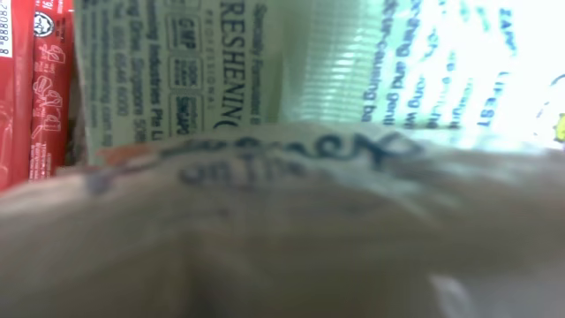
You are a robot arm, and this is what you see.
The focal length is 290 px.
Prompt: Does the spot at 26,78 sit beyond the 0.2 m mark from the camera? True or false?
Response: False.

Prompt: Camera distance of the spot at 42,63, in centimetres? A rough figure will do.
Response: 10 cm.

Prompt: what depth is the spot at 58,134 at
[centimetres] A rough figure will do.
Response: 10 cm.

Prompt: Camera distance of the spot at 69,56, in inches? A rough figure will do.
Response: 4 in.

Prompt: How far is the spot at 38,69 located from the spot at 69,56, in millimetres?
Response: 11 mm.

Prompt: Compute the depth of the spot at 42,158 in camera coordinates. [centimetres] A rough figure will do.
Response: 10 cm.

